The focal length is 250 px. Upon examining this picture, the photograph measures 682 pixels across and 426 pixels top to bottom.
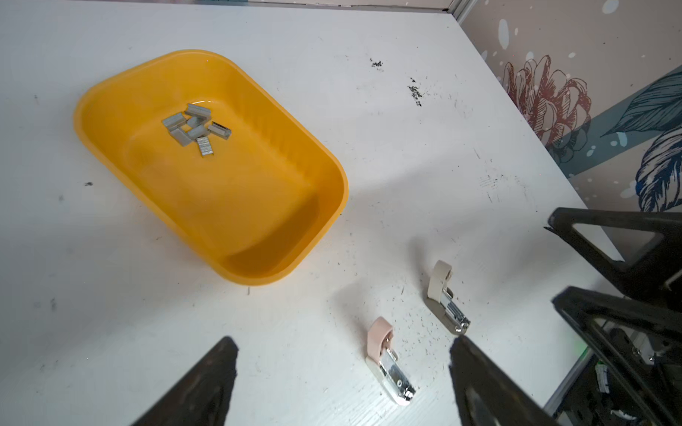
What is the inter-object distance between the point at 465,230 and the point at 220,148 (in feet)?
1.225

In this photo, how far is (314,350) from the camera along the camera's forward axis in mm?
275

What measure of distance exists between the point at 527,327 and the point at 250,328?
386 millimetres

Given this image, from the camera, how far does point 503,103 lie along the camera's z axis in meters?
0.573

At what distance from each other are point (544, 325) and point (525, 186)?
240mm

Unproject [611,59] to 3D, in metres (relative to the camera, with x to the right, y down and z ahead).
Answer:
(0.521, -0.277, 0.470)

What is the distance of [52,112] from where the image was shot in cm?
27.0

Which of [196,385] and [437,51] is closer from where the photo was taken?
[196,385]

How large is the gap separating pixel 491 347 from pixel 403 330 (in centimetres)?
13.4

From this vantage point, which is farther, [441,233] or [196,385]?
[441,233]

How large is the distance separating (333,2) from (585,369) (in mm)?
753

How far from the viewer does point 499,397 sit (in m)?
0.068

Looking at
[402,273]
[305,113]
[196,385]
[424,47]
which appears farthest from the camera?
[424,47]

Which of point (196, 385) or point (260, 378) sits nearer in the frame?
point (196, 385)

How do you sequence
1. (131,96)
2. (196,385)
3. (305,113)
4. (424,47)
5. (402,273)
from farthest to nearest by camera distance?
1. (424,47)
2. (305,113)
3. (402,273)
4. (131,96)
5. (196,385)

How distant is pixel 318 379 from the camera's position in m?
0.266

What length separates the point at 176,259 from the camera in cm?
26.2

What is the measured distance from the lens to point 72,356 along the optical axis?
21.5 cm

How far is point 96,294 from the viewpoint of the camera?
0.233 meters

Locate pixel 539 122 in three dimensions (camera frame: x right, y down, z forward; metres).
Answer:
(0.488, -0.209, 0.609)

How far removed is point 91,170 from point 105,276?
10.9cm

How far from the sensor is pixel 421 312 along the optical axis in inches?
12.96

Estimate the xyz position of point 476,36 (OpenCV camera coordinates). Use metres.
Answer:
(0.373, -0.455, 0.674)
